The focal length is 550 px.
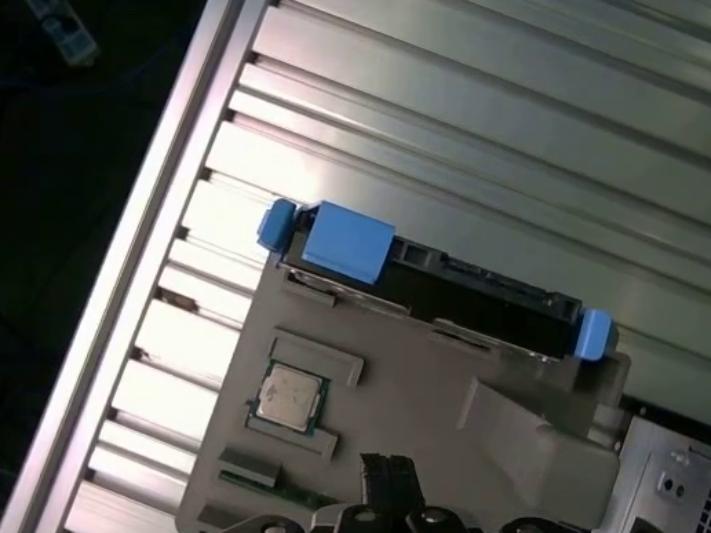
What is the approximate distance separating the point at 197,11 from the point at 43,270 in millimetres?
646

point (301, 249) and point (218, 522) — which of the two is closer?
point (301, 249)

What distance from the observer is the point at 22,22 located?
1.150 metres

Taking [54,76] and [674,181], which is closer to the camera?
[674,181]

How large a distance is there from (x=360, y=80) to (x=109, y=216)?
951 millimetres

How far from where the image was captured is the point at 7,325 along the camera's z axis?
1129 millimetres

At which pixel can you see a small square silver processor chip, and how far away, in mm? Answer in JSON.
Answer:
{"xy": [290, 395], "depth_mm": 317}

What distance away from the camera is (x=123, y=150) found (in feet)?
3.767

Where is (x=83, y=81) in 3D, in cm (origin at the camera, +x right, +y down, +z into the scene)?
(-58.2, -39.4, 115.2)

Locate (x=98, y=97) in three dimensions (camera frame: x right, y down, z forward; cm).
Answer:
(-54.8, -36.2, 115.2)

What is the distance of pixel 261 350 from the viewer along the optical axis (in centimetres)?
32.5

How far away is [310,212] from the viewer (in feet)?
0.633

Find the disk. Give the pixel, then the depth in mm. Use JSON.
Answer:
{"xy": [440, 287], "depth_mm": 183}

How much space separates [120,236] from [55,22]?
1.073 m

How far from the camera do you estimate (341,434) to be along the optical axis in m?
0.325

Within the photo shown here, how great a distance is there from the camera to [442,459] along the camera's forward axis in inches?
12.84

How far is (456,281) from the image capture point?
0.183 m

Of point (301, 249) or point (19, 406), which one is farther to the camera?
point (19, 406)

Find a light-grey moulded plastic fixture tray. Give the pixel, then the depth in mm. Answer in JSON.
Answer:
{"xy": [513, 437], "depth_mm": 227}

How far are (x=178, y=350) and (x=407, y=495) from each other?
24.2 centimetres
